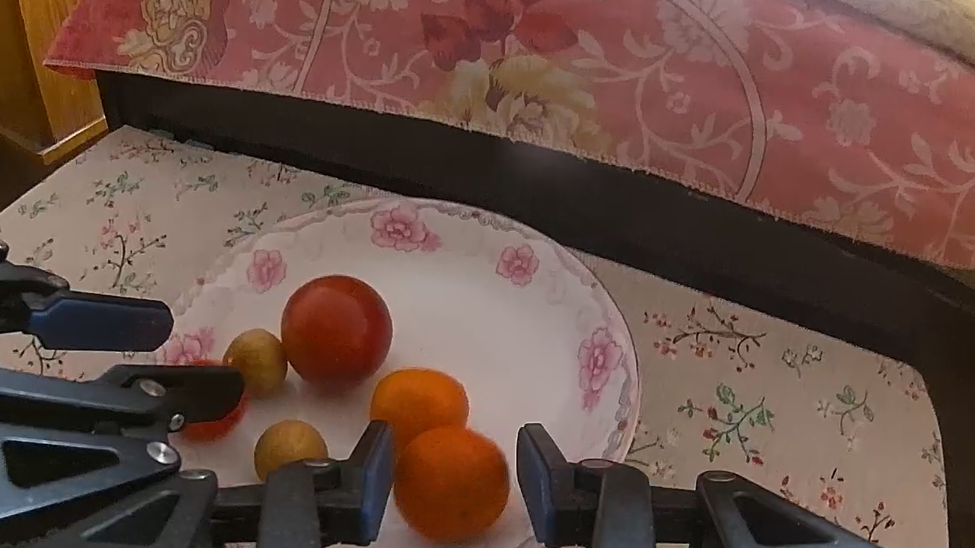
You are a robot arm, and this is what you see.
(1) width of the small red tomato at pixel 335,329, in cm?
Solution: 4.1 centimetres
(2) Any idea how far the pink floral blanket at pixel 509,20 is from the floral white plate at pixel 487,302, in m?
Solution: 0.134 metres
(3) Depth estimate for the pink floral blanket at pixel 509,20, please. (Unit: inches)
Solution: 9.7 inches
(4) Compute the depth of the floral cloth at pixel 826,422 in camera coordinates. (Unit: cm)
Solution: 20.5 centimetres
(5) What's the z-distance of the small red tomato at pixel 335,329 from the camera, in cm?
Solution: 19.7 centimetres
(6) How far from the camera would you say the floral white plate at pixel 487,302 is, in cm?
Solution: 24.5 centimetres
